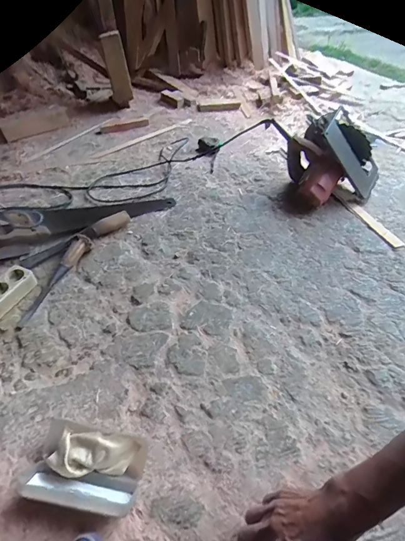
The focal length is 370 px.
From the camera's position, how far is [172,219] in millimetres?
1001

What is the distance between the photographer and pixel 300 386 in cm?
64.1

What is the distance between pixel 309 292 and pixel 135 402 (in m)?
0.427

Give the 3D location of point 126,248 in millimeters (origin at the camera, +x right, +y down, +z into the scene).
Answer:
(-190, -55, 919)

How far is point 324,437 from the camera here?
57.8 cm

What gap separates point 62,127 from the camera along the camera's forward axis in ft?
4.584

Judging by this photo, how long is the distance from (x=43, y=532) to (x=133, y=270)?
0.510 metres

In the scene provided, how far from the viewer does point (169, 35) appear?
67.33 inches

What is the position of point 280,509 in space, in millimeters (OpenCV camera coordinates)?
(94, 285, 439)

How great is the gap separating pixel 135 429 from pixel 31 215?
614 millimetres

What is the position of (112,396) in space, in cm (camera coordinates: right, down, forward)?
(-15.6, 21.8, 63.8)

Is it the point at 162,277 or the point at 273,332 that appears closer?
the point at 273,332

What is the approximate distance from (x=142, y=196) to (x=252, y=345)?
0.588 meters

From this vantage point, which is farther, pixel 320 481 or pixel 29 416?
pixel 29 416

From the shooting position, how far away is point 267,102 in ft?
4.899

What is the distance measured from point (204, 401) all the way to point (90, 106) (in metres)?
1.381

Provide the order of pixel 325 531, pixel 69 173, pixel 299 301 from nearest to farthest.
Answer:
pixel 325 531
pixel 299 301
pixel 69 173

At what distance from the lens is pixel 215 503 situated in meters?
0.522

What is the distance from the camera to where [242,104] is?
1.533 m

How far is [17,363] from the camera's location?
687 mm

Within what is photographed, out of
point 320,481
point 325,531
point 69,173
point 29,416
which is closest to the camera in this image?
point 325,531

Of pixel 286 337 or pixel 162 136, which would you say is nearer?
pixel 286 337

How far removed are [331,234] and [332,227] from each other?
0.031 m
